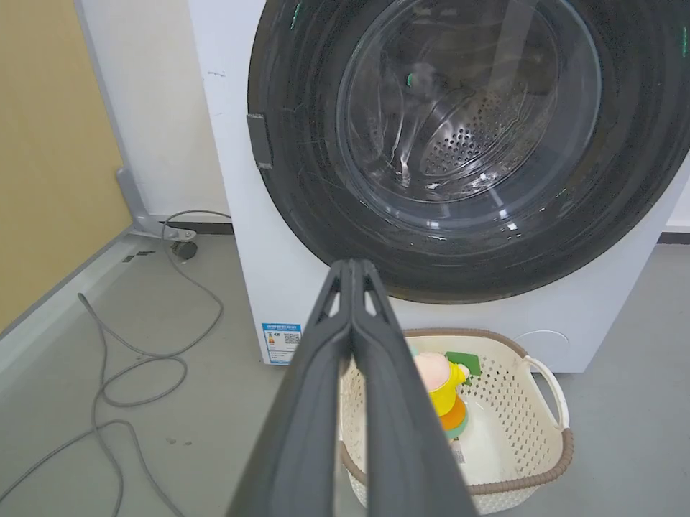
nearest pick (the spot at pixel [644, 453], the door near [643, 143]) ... The door near [643, 143]
